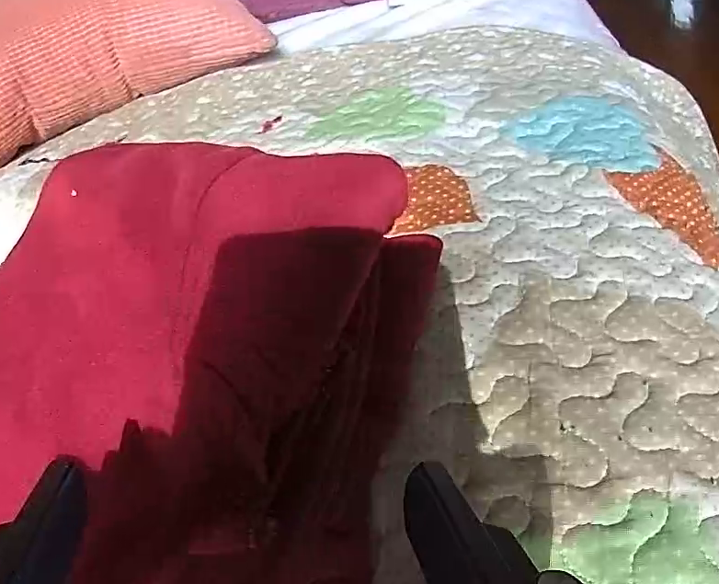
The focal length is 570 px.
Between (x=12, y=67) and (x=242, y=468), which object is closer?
(x=242, y=468)

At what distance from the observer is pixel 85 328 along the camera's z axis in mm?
184

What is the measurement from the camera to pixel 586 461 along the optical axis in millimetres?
169

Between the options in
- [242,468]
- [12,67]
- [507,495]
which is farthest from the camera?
[12,67]

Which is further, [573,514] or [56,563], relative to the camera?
[573,514]

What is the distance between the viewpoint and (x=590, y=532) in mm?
152

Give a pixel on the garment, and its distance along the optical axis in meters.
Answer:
(158, 301), 0.185 meters

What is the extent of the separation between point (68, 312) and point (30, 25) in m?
0.39

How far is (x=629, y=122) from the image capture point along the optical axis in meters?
0.32

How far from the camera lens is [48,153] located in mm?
450

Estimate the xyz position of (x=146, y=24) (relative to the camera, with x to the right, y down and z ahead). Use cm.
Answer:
(-17.8, -24.5, 44.5)

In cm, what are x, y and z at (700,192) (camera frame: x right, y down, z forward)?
(19.2, -5.6, 27.2)

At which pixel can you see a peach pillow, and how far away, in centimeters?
(68, 58), 43.4 centimeters

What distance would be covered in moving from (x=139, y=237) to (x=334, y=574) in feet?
0.47

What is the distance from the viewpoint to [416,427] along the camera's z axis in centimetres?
19.3

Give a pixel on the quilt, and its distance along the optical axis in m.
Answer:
(646, 362), 0.191 m

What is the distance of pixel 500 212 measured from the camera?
0.27m

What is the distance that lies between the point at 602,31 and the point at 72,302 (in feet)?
1.88

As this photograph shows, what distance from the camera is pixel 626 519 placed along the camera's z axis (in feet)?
0.50

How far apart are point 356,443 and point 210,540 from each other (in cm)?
6.3
